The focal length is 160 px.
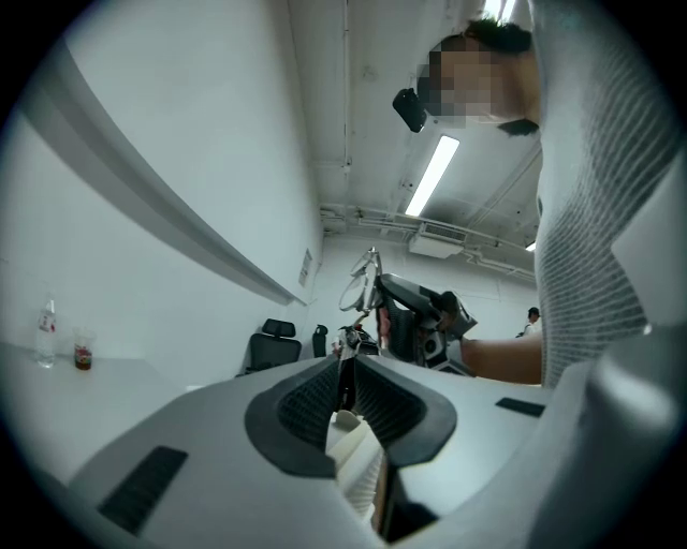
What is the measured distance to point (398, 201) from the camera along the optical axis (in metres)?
2.664

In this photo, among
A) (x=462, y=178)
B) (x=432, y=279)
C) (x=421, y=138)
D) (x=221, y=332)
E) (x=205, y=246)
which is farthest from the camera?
(x=432, y=279)

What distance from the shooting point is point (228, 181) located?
73.6 cm

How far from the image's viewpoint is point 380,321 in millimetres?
224

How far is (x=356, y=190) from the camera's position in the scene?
2.689 meters

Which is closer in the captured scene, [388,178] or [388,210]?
[388,178]

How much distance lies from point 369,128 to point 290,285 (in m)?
2.298

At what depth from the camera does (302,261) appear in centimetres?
238.0

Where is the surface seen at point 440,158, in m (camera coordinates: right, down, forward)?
(1.056, -1.271, 1.377)

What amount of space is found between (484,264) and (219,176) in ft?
15.142

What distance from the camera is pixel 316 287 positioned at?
3.362 metres

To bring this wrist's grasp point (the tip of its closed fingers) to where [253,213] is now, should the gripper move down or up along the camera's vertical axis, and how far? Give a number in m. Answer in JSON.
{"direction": "up", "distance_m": 0.501}

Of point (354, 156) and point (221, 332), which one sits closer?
point (221, 332)

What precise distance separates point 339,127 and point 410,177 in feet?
4.408

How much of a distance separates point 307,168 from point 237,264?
1563mm

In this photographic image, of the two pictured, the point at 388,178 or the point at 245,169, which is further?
the point at 388,178

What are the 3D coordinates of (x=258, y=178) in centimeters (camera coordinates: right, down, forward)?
(-62.2, -70.4, 100.0)

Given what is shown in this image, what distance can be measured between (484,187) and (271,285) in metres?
3.645

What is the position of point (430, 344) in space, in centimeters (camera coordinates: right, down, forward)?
(12.1, 9.8, 19.8)

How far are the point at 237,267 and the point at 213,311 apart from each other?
0.407m

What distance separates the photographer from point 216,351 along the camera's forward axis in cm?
98.2

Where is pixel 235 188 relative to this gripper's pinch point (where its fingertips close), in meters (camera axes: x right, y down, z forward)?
(-0.664, -0.582, 0.700)

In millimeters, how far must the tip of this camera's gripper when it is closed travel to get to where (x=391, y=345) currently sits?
124

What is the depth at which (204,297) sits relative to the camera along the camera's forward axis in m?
0.869

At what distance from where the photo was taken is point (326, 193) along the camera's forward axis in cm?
262.8

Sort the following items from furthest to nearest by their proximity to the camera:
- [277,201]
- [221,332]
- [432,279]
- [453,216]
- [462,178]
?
[432,279]
[453,216]
[462,178]
[277,201]
[221,332]

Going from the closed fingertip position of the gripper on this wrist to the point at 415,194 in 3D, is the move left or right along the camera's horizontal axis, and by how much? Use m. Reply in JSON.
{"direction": "right", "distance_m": 0.974}
